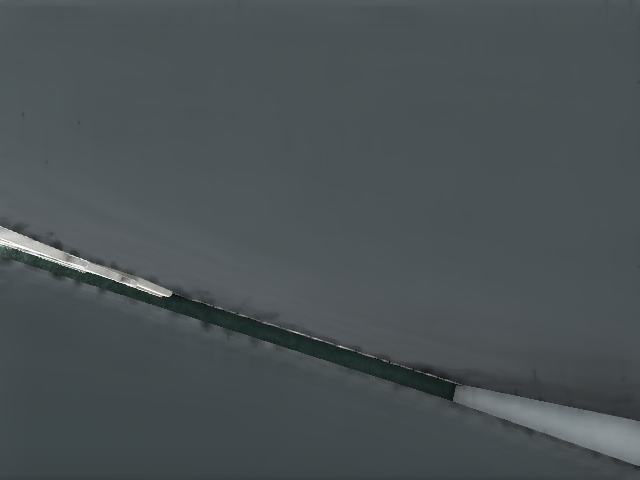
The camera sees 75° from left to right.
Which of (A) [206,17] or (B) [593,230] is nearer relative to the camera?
(A) [206,17]

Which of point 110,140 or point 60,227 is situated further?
point 60,227

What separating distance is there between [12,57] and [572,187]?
0.626ft

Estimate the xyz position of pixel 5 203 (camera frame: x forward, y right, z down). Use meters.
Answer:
(0.580, -0.439, -0.051)

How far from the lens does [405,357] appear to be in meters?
1.170

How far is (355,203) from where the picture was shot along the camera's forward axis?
0.181 metres

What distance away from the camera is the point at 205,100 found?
13.5cm

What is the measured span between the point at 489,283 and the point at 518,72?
0.169 m

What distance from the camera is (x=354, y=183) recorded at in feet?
0.529

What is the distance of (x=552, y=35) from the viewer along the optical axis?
7.5 cm

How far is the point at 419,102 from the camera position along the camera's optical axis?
0.340 feet

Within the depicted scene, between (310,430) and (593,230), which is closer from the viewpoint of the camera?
(310,430)

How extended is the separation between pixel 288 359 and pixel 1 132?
330mm

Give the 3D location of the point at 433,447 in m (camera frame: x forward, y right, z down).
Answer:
(0.119, 0.032, 0.059)

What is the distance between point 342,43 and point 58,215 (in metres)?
0.551

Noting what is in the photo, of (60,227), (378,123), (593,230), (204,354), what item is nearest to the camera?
(378,123)

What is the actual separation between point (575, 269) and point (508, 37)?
13.2 cm

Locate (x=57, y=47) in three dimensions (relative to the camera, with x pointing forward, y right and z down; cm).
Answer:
(13.2, -8.3, -6.1)

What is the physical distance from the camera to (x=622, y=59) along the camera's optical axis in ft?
0.246

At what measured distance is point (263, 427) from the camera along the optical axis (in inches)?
2.89

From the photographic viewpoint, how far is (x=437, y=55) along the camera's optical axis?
0.087 metres

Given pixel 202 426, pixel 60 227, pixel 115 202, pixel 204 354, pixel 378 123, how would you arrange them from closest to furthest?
pixel 202 426 → pixel 378 123 → pixel 204 354 → pixel 115 202 → pixel 60 227

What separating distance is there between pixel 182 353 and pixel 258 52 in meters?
0.110
